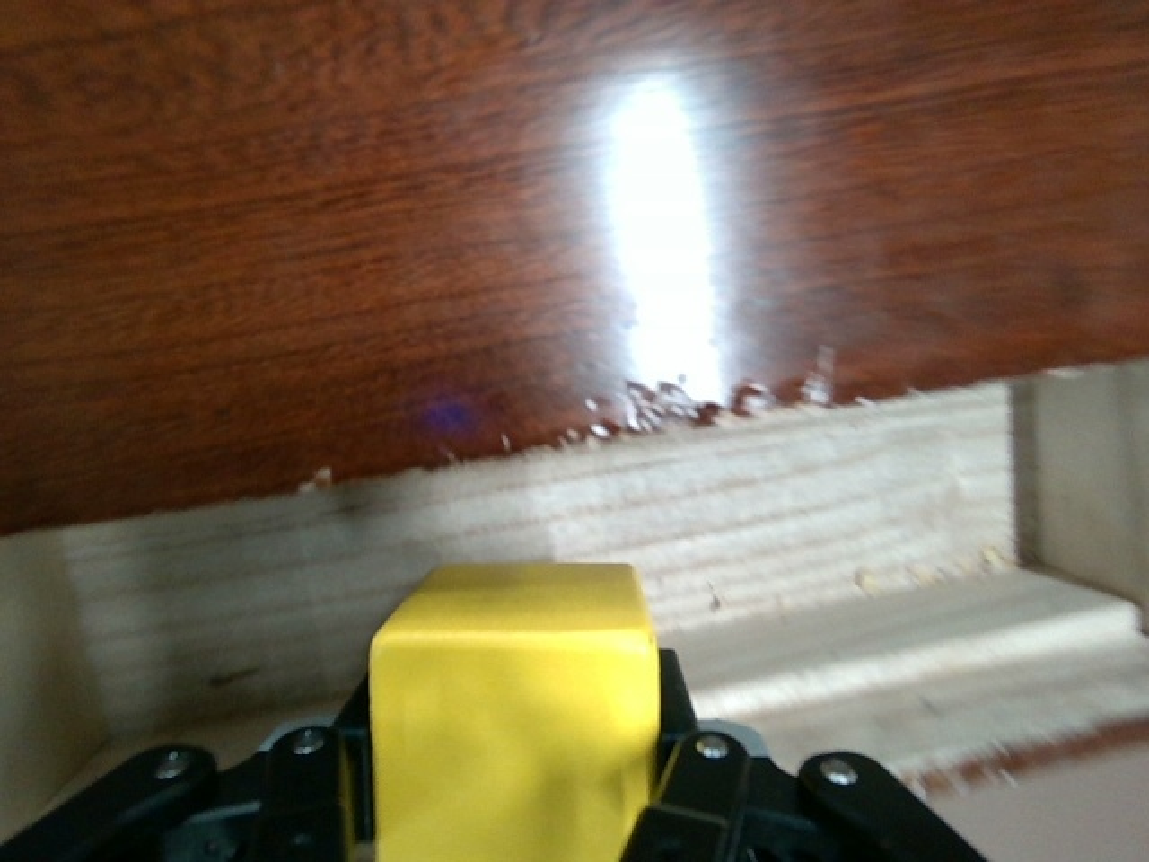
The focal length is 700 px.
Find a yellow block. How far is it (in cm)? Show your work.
Location: (516, 672)
Edges: (372, 712), (657, 712)
Apparent size = 657 - 372 = 285 px
True size ~ 5.0 cm
Depth = focal length * true size / apparent size = 700 * 5.0 / 285 = 12.3 cm
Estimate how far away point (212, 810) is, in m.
0.107
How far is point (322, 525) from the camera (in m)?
0.198
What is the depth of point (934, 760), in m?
0.159
